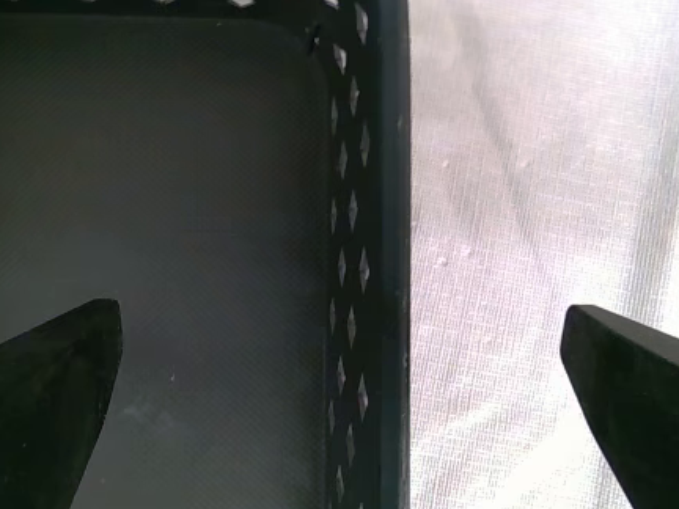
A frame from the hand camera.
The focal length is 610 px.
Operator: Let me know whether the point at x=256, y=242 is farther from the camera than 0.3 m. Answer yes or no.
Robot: No
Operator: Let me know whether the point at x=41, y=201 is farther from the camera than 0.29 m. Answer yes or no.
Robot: No
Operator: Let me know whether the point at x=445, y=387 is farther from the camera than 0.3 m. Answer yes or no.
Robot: No
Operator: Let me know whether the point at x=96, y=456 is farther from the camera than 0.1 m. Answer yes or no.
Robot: Yes
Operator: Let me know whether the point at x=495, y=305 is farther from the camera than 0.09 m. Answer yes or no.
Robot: Yes
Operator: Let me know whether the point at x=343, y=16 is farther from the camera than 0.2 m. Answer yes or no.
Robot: No
